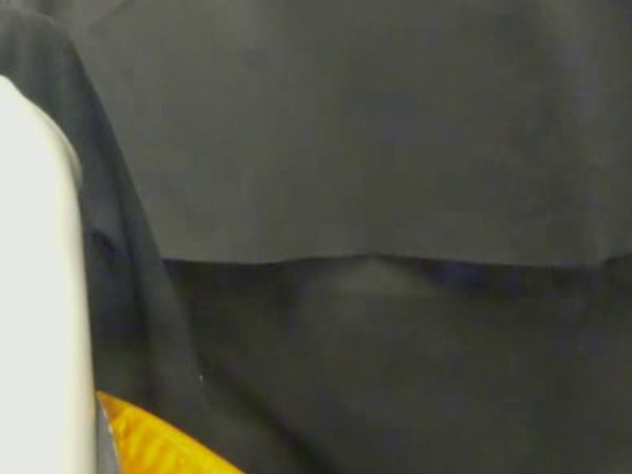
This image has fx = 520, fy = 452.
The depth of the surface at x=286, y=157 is 53 cm.
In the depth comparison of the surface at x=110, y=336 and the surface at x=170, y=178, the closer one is the surface at x=110, y=336.
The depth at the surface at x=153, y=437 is 11 cm.
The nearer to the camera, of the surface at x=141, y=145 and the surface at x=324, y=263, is the surface at x=324, y=263.
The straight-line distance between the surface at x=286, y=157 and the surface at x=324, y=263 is 13 cm.
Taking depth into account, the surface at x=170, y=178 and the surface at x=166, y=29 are 22 cm apart.
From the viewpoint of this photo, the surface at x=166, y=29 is 58 cm away.
